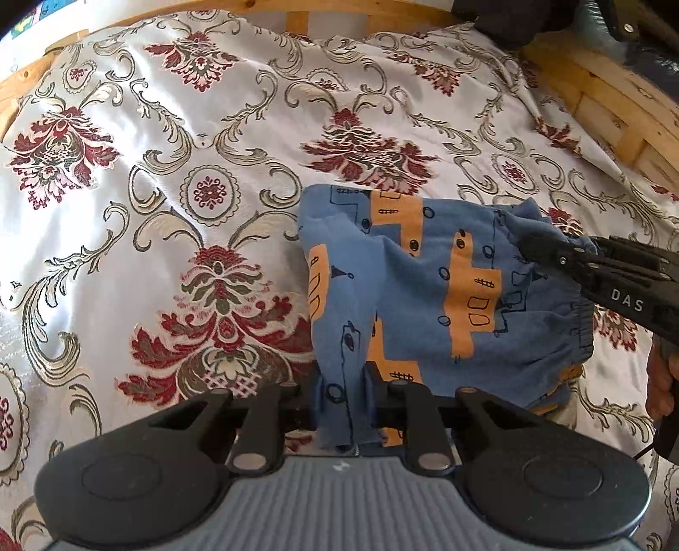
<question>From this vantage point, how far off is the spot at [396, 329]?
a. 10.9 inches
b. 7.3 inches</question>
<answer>b</answer>
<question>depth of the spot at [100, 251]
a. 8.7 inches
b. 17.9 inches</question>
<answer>a</answer>
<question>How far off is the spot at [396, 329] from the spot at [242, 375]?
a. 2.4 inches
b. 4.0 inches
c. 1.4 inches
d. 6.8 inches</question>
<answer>b</answer>
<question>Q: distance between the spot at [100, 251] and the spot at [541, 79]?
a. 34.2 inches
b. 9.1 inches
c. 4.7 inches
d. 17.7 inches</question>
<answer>a</answer>
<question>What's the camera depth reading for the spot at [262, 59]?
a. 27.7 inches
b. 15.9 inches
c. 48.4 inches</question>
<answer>b</answer>
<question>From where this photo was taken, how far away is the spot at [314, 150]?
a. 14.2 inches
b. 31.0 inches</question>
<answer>a</answer>
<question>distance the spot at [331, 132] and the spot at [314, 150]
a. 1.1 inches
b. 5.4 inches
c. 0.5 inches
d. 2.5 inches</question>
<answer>d</answer>
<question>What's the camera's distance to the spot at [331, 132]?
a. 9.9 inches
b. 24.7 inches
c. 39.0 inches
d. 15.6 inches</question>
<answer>d</answer>
